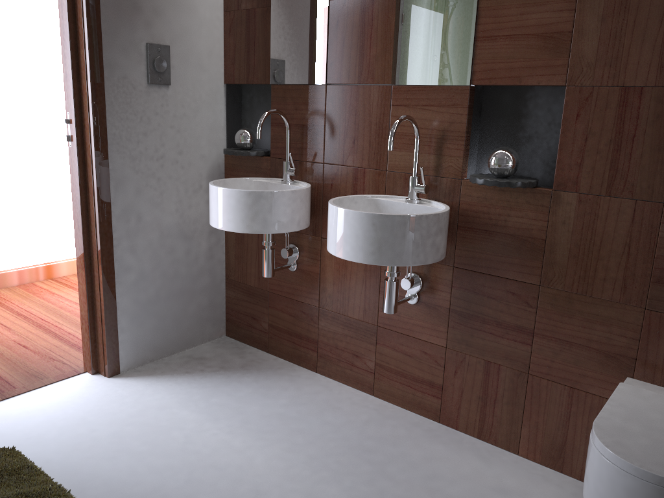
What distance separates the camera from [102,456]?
196 centimetres

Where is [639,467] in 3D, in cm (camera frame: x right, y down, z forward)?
(68, 48, 127)

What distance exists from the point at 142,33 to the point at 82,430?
1.57 meters

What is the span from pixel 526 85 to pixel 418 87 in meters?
0.39

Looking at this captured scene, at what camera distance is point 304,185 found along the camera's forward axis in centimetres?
244

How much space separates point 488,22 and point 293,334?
156cm

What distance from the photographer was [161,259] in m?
2.61

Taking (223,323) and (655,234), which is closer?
(655,234)

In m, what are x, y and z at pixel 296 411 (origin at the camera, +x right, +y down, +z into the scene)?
(-0.14, 0.65, 2.30)

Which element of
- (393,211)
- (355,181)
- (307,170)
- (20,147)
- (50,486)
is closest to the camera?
(50,486)

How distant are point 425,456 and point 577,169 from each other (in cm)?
110

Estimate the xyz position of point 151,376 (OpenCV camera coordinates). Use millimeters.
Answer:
(-798, 563, 2540)

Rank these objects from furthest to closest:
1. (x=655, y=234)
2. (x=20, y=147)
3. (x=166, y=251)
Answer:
(x=20, y=147) > (x=166, y=251) > (x=655, y=234)

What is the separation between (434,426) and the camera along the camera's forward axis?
222 centimetres

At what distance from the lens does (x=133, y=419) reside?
2.19m

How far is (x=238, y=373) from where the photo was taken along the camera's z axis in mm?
2601

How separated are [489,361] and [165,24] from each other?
6.17 feet

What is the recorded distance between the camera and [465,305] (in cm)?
209

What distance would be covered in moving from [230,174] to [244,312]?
692mm

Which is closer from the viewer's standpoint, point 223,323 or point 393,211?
point 393,211

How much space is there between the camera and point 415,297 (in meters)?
2.20

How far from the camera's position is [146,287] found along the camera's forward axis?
8.46 feet

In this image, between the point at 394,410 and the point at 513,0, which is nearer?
the point at 513,0
